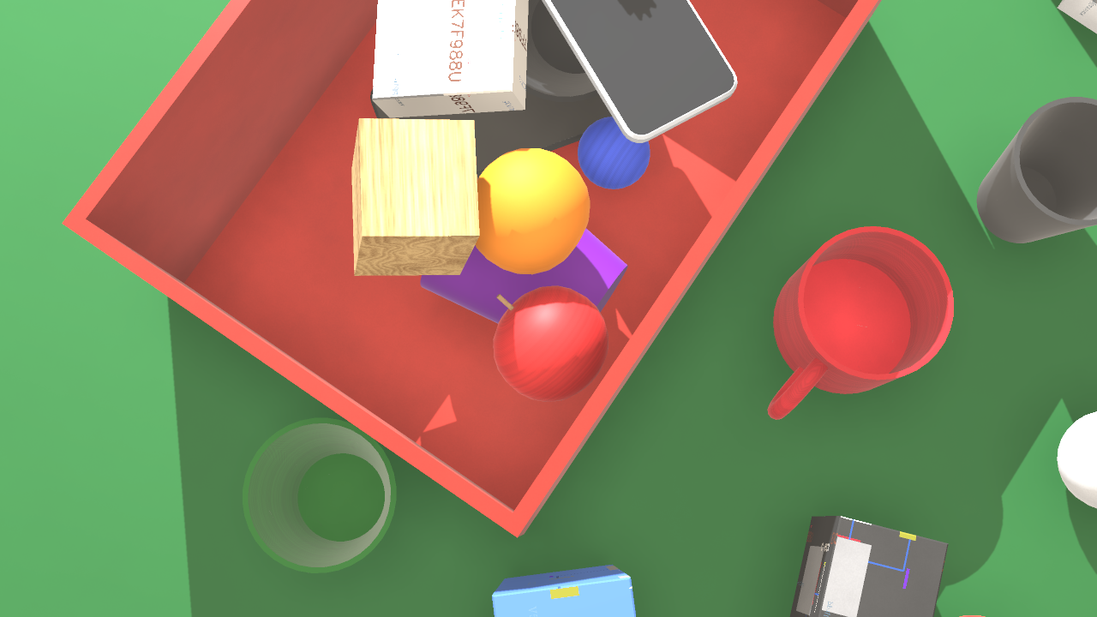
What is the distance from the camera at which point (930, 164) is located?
2.595ft

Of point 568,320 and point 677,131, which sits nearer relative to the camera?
point 568,320

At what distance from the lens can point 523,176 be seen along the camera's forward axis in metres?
0.637

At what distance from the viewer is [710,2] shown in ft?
2.640

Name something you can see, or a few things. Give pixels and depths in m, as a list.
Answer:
- ball [611, 155]: 0.746 m
- block [414, 196]: 0.613 m

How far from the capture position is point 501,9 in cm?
64.9

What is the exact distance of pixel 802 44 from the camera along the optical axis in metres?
0.800

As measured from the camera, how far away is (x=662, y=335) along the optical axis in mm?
774

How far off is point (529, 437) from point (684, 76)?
0.753 feet

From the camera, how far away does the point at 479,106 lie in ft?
2.169

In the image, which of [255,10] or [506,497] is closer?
[255,10]

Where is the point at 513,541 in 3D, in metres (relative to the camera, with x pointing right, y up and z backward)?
(-0.020, -0.135, -0.754)

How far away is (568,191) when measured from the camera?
64.2cm

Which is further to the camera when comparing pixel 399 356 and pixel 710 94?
pixel 399 356

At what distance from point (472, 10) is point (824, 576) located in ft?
1.134

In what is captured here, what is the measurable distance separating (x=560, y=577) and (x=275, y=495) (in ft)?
0.551

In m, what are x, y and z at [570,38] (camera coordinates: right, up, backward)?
(0.011, 0.141, -0.676)

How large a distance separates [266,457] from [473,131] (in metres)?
0.212
